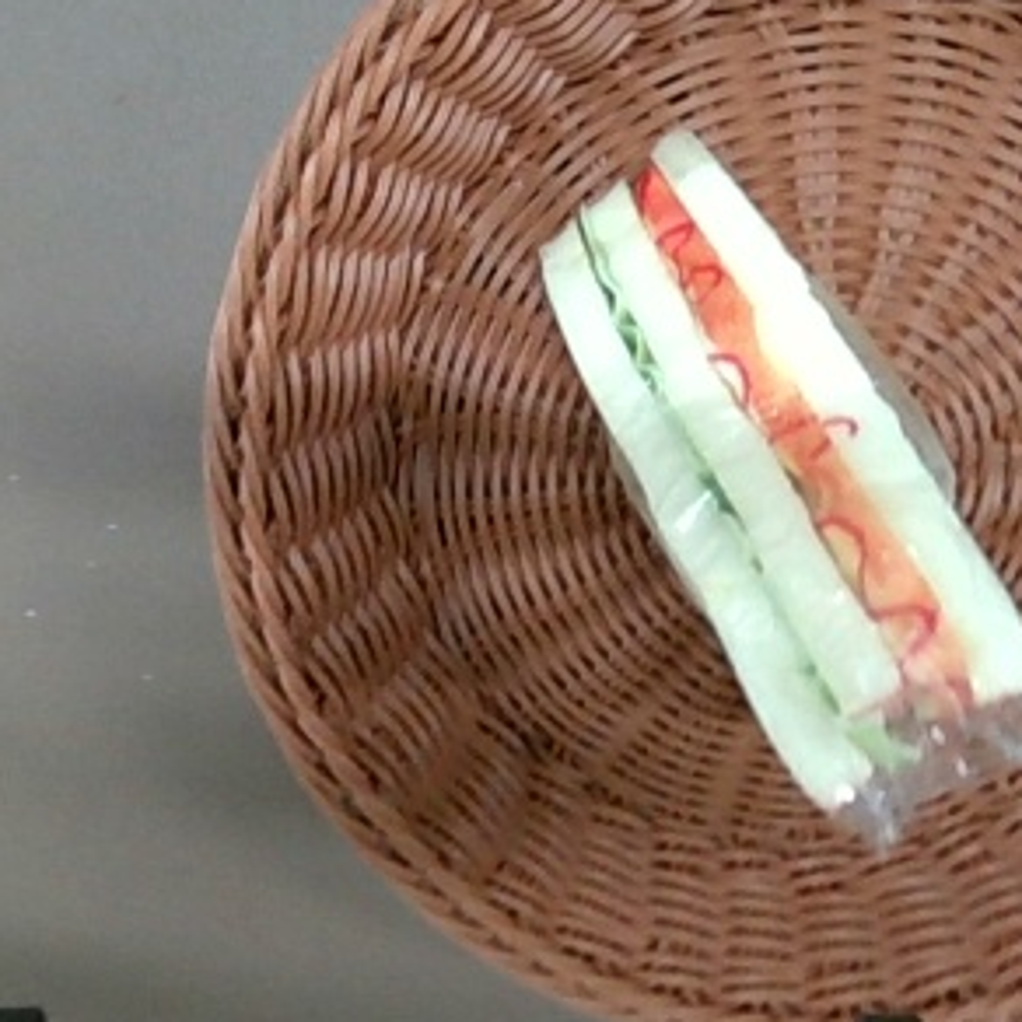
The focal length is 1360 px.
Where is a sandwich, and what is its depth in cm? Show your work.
Location: (782, 530)
Endpoints: (669, 552), (915, 418)
Size in the image = √((915 − 669)² + (552 − 418)²) = 280 px
Real size ≈ 5.4 cm
Distance = focal length × real size ÷ size in the image = 1360 × 5.4 ÷ 280 = 26.2 cm
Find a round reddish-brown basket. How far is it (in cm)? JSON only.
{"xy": [379, 197], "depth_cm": 30.4}
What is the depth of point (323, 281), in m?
0.31
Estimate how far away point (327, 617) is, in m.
0.33
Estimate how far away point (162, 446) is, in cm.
36.3
